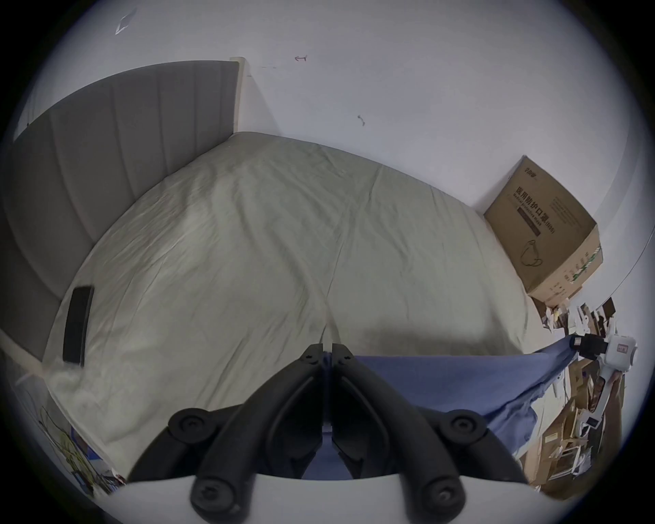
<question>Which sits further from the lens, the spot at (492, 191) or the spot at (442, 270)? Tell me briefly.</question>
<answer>Probably the spot at (492, 191).</answer>
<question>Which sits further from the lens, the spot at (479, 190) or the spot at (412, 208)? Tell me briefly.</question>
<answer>Probably the spot at (479, 190).</answer>
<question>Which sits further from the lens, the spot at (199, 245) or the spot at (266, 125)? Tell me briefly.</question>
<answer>Probably the spot at (266, 125).</answer>
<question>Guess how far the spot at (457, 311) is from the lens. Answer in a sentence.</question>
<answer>That's 36.7 centimetres.</answer>
